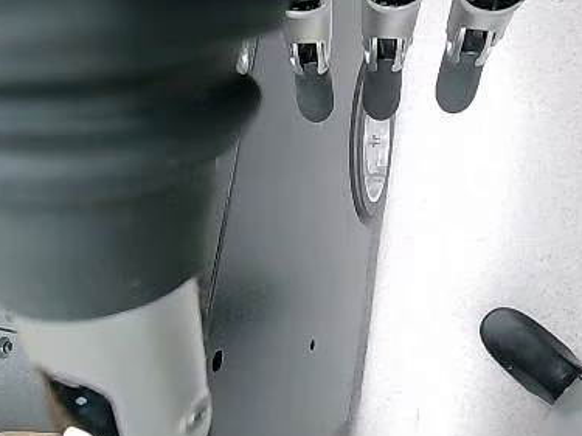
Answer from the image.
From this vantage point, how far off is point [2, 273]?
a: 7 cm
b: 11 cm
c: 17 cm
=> a
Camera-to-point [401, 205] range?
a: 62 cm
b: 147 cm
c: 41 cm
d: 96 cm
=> a
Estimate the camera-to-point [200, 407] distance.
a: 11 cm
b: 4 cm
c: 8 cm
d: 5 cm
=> a
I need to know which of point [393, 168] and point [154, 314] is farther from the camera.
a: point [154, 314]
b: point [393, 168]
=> b
